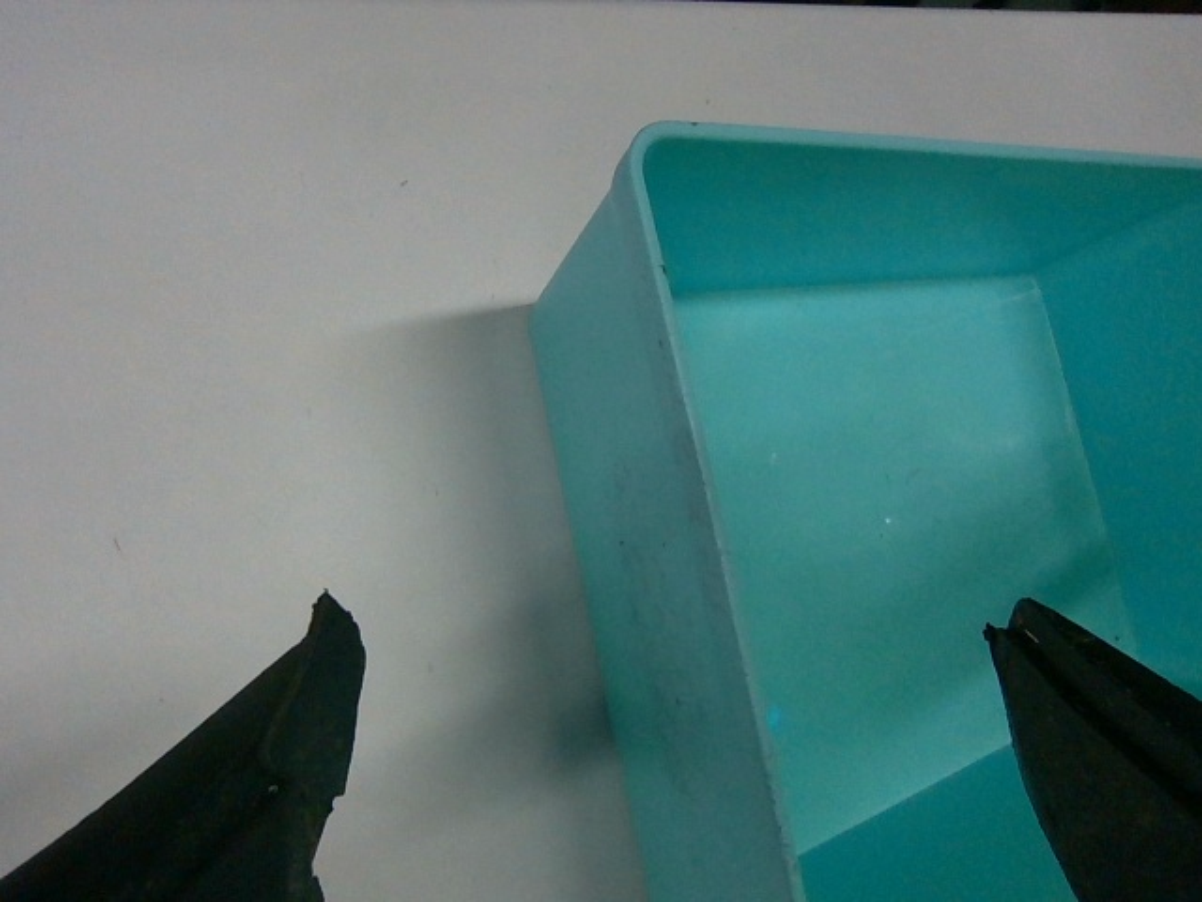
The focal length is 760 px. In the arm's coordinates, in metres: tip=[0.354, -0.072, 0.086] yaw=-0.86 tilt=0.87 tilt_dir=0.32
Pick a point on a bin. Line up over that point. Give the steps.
Bin: at (662, 508)
Going straight down, the gripper lands at: (452, 657)
Error right in the picture: about 0.035 m
Error up in the picture: about 0.035 m
Picture right, in the arm's axes = (cos(yaw), sin(yaw)) = (cos(-0.86), sin(-0.86)) = (0.652, -0.758)
Picture up, in the arm's axes = (-sin(yaw), cos(yaw)) = (0.758, 0.652)
Move = error right * picture right + error up * picture up = 0.035 * (0.652, -0.758) + 0.035 * (0.758, 0.652) = (0.049, -0.004) m
New position = tip + move = (0.354, -0.072) + (0.049, -0.004) = (0.403, -0.076) m
Length of the move = sqrt(0.049^2 + (-0.004)^2) = 0.049 m
Lined up before the move (within 0.02 m)? 0.049 >= 0.02, so no
